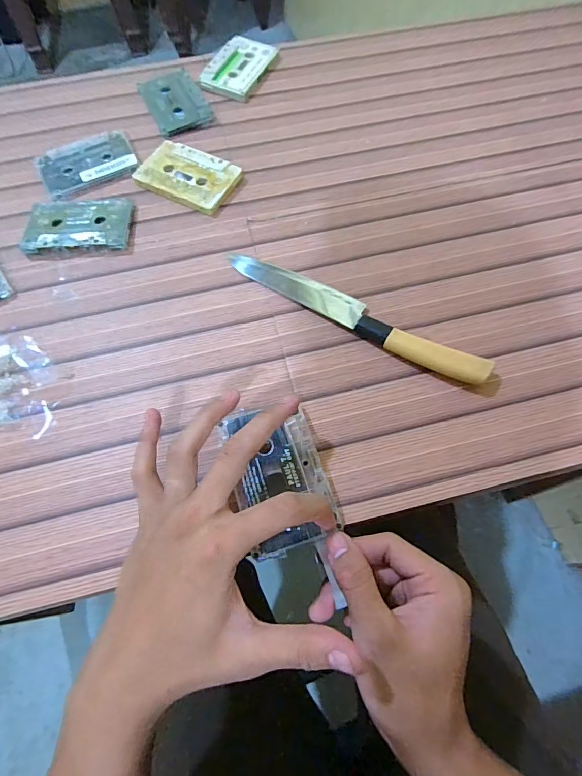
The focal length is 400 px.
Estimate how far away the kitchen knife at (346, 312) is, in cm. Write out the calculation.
Edges: (230, 260), (489, 380)
Physical size parallel to the image plane ≈ 24.5 cm
Size in the image = sqrt((489 - 230)^2 + (380 - 260)^2) = 285 px
Depth = focal length * physical size / size in the image = 400 * 24.5 / 285 = 34.4 cm
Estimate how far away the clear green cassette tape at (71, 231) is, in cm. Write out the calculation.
Edges: (24, 230), (133, 223)
Physical size parallel to the image plane ≈ 10.7 cm
Size in the image = sqrt((133 - 24)^2 + (230 - 223)^2) = 109 px
Depth = focal length * physical size / size in the image = 400 * 10.7 / 109 = 39.3 cm
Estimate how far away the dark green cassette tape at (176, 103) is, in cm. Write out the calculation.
Edges: (161, 75), (191, 130)
Physical size parallel to the image plane ≈ 7.3 cm
Size in the image = sqrt((191 - 161)^2 + (130 - 75)^2) = 63 px
Depth = focal length * physical size / size in the image = 400 * 7.3 / 63 = 46.3 cm
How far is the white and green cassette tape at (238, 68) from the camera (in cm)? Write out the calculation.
Edges: (257, 41), (218, 94)
Physical size parallel to the image plane ≈ 8.1 cm
Size in the image = sqrt((257 - 218)^2 + (94 - 41)^2) = 66 px
Depth = focal length * physical size / size in the image = 400 * 8.1 / 66 = 49.1 cm
